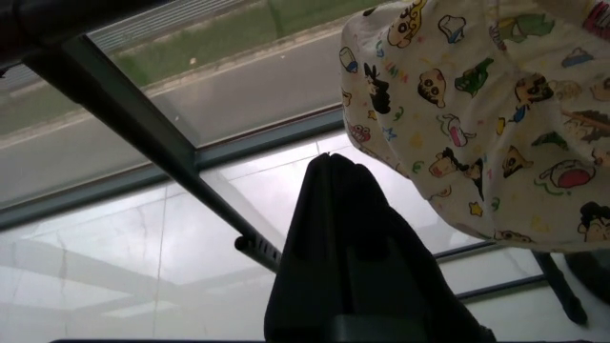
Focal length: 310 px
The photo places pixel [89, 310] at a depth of one hundred twenty-six centimetres.
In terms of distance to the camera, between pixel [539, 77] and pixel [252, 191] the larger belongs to pixel [252, 191].
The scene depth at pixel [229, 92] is one hundred thirty-eight centimetres.
